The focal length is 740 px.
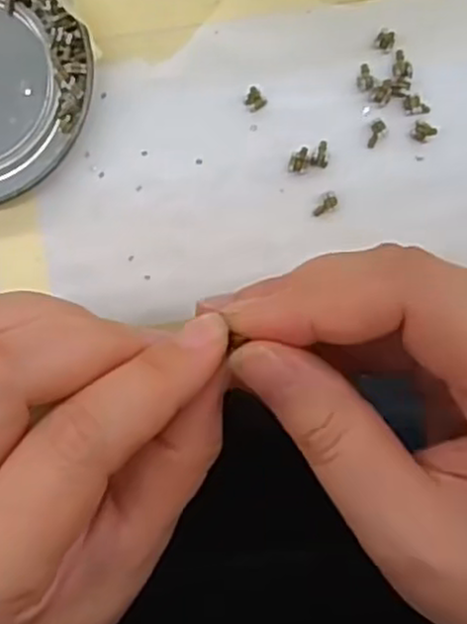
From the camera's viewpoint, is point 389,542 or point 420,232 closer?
point 389,542

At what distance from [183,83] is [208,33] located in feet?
0.055

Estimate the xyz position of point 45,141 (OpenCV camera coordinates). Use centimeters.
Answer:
(-5.8, -5.3, 22.2)

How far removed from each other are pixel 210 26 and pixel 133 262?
0.076 m

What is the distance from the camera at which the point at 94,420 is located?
0.497ft

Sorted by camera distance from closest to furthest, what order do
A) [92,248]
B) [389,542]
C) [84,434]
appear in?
[84,434], [389,542], [92,248]

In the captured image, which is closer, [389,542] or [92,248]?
[389,542]

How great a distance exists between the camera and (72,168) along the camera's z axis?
0.733ft

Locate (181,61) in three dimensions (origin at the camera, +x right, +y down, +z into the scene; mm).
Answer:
(-16, -76, 223)

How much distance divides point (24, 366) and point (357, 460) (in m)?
0.077

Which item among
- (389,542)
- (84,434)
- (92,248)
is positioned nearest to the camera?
(84,434)

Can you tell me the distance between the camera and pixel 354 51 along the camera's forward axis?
0.226m

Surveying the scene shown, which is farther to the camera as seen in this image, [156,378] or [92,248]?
[92,248]

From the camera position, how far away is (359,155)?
227mm

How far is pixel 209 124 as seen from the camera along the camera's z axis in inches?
8.86

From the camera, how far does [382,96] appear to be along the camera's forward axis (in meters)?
0.225

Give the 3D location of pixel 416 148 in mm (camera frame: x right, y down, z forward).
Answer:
(55, -50, 228)

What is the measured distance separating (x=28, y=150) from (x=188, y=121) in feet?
0.164

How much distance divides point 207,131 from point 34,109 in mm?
54

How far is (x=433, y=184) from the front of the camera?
22.9 centimetres

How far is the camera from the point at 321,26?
22.4 centimetres

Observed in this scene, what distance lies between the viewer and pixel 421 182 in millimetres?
229
